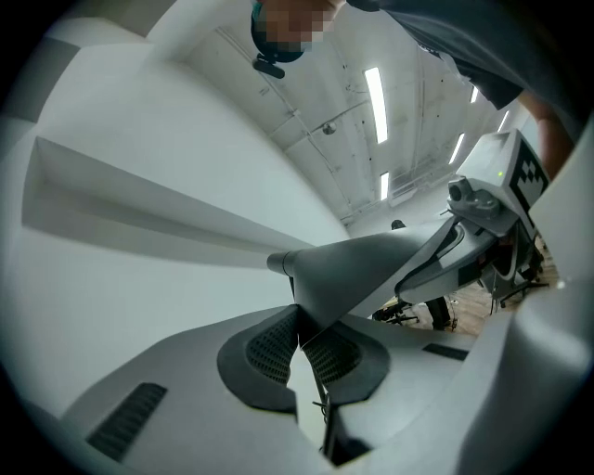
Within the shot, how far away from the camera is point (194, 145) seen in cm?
47.0

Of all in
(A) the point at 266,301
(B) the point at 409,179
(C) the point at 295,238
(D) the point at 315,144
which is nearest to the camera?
(A) the point at 266,301

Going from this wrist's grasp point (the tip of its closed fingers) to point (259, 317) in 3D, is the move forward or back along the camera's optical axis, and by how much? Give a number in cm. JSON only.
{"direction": "back", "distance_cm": 2.5}

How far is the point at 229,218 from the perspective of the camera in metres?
0.53

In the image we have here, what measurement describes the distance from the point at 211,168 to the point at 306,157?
2056 mm

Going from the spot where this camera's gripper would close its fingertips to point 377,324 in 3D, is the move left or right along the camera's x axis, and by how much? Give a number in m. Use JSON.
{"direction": "right", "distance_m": 0.038}

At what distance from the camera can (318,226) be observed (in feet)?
5.43

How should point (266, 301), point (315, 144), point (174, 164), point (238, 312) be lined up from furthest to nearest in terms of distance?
1. point (315, 144)
2. point (266, 301)
3. point (238, 312)
4. point (174, 164)

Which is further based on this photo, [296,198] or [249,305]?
[296,198]

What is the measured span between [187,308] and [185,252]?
19.7cm

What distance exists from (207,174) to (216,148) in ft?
0.86

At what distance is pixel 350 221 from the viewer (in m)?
4.90

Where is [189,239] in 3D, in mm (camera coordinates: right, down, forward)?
(-420, 12, 464)

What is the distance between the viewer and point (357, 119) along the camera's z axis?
184.4 centimetres

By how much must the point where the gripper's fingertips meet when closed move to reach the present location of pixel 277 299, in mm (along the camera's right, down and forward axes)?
(-121, 281, 596)

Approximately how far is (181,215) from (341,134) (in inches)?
102.81

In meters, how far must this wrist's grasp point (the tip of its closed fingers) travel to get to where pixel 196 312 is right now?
0.46

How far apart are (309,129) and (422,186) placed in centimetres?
475.7

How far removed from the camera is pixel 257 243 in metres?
0.81

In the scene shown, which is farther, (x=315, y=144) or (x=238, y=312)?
(x=315, y=144)

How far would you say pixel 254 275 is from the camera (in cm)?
66.8

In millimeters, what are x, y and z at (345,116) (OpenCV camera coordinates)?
(755, -1921, 1757)

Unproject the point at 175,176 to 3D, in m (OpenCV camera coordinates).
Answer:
(-0.394, -0.194, 0.345)

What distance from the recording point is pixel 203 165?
1.572 ft

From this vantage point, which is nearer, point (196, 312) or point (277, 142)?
point (196, 312)

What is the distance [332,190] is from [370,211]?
2.24 metres

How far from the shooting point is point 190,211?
0.40 meters
